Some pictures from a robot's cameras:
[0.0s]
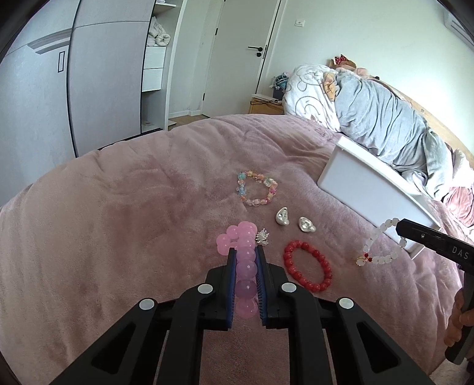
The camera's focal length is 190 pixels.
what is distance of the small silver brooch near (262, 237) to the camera The distance from the camera to the small silver brooch near (262, 237) is 21.8 centimetres.
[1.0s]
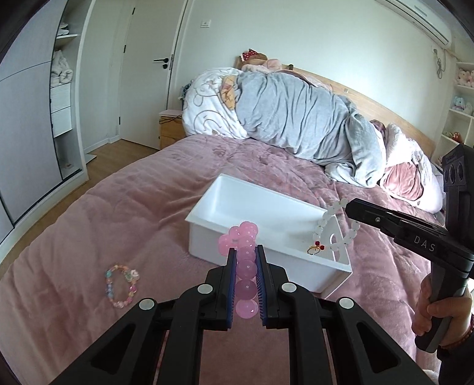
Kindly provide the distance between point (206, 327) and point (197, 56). A straight line from point (206, 327) to point (197, 56) would be 186.1 centimetres long.
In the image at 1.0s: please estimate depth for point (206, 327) Measured from the camera, point (206, 327) is 6.1 centimetres away.
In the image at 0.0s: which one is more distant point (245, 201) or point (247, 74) Given point (245, 201) and point (247, 74), the farther one from the lens is point (247, 74).
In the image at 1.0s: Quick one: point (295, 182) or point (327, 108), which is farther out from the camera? Of point (327, 108) and point (295, 182), the one sitting further away is point (327, 108).
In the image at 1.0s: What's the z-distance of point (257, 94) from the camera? Point (257, 94) has a depth from the camera of 81.2 centimetres.
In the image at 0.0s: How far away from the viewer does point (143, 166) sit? Point (143, 166) is at a depth of 25.3 centimetres.
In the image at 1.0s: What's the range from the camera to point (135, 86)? The range from the camera to point (135, 86) is 163.4 centimetres.
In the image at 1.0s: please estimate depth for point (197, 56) The z-distance from the camera to point (197, 56) is 135.8 centimetres.
